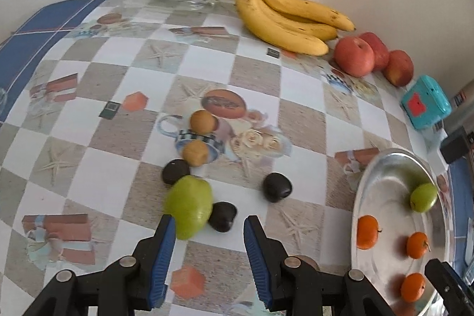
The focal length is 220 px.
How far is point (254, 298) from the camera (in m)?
0.167
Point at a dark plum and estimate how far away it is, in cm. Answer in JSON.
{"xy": [222, 215], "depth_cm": 17.9}
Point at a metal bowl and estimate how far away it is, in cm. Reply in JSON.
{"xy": [378, 176], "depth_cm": 21.4}
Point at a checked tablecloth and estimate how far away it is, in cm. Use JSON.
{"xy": [147, 90], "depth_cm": 24.8}
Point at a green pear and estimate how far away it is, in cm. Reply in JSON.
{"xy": [190, 210], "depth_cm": 16.4}
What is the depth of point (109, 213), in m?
0.190
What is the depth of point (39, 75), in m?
0.253
